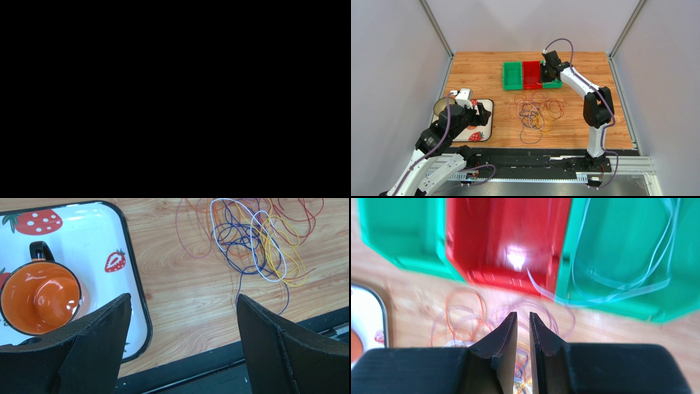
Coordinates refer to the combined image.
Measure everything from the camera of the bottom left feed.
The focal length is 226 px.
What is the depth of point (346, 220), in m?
0.53
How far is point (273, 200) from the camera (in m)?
0.49
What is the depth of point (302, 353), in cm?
6.6
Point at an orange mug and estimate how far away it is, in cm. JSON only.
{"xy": [40, 297], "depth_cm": 32.9}
